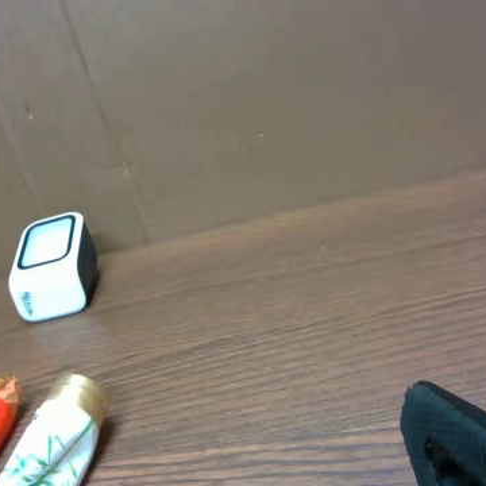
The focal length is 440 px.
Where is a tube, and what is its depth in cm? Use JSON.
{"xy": [53, 454], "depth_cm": 28.5}
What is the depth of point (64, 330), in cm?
50.6
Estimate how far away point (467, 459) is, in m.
0.073
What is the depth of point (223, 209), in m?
0.639
